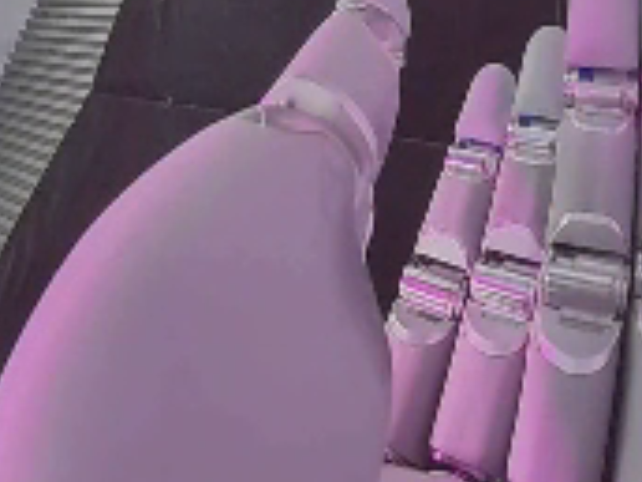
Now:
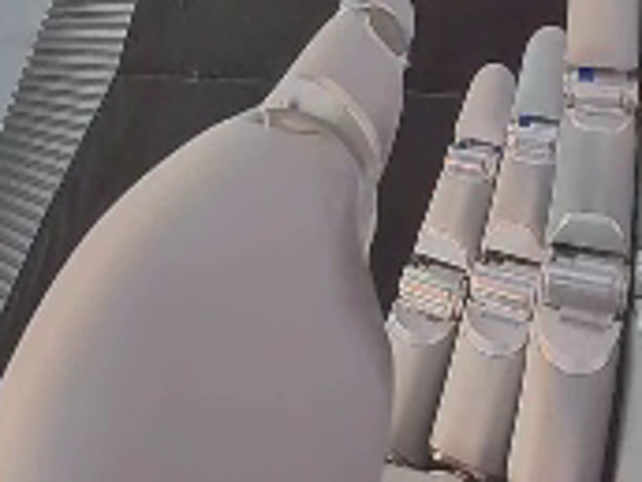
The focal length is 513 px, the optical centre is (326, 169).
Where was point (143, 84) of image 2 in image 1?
[117, 104]
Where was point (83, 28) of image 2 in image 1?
[61, 41]
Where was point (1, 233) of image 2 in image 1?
out of view
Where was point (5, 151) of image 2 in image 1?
out of view
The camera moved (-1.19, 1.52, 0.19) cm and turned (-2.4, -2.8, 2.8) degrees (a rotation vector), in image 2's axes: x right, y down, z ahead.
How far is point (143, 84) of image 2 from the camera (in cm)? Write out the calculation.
Same point in image 1: (117, 104)
Lens distortion: too large to triangulate
Depth ≈ 122.6 cm
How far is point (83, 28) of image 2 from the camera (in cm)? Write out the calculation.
Same point in image 1: (61, 41)
Lens distortion: too large to triangulate
Depth ≈ 156.7 cm
